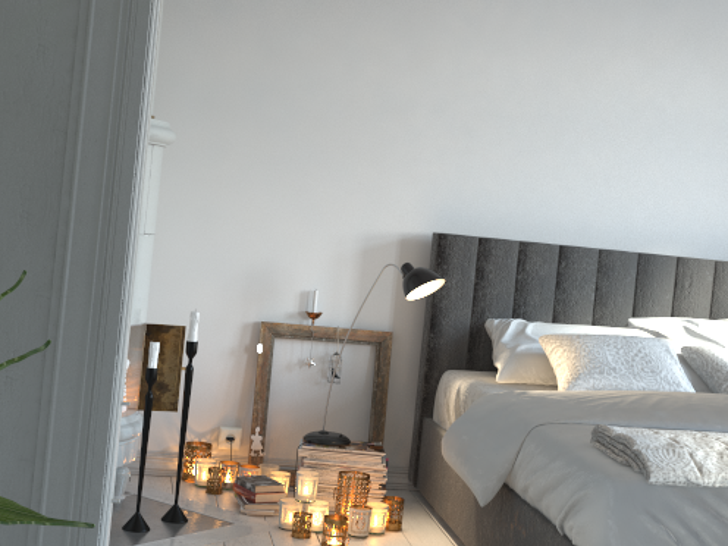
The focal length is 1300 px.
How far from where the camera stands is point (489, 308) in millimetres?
5154

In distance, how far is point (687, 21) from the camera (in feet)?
17.6

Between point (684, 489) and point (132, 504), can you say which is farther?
point (132, 504)

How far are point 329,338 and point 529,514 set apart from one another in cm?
168

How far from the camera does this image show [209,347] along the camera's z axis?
203 inches

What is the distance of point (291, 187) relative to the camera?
517cm

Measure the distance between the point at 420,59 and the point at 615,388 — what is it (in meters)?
1.59

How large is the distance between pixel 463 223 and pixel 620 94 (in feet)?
2.82

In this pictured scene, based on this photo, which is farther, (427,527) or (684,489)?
(427,527)

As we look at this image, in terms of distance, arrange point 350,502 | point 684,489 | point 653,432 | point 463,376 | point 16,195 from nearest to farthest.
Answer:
point 16,195, point 684,489, point 653,432, point 350,502, point 463,376

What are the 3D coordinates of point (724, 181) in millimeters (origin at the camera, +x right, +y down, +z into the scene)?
(1529, -389, 5452)

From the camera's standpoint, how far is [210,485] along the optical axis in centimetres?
500

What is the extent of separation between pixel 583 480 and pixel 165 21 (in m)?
2.66

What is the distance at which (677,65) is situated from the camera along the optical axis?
212 inches

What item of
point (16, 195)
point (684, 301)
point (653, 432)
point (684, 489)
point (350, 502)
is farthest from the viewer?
point (684, 301)

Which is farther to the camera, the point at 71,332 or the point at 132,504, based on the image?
the point at 132,504

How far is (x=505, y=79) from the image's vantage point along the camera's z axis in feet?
17.3

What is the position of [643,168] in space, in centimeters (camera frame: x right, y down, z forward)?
(117, -44, 539)

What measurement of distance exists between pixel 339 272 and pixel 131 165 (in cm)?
383

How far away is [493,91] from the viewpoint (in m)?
5.27

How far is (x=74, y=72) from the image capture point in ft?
4.52

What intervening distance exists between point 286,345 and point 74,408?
381 centimetres

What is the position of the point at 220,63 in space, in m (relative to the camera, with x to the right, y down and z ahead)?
(-0.56, -0.82, 5.09)
